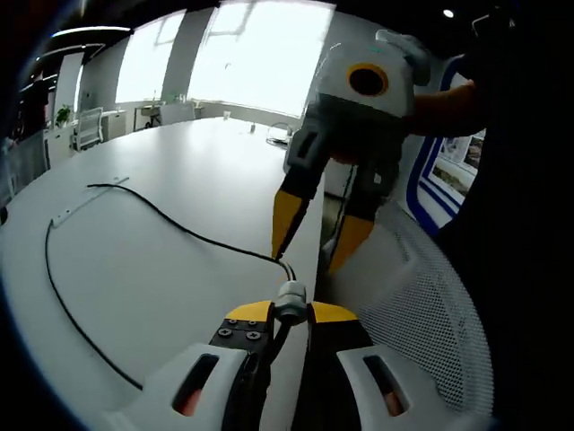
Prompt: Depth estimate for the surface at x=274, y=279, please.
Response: About 11.5 in.

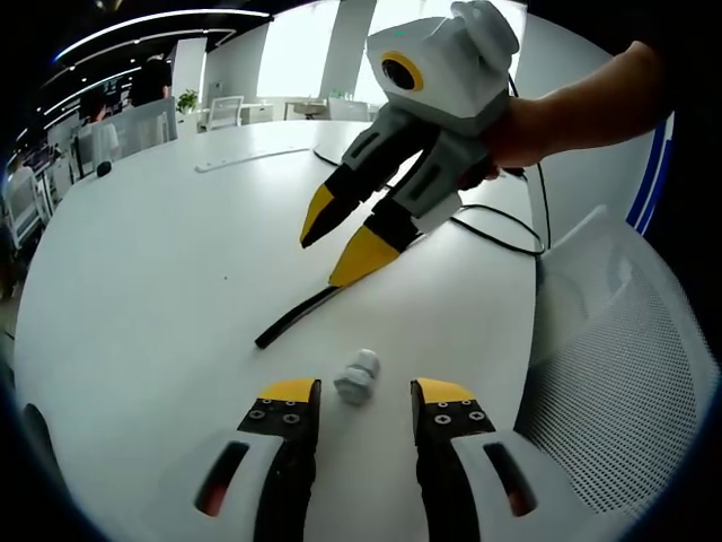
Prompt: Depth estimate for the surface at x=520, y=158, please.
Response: About 5.1 in.

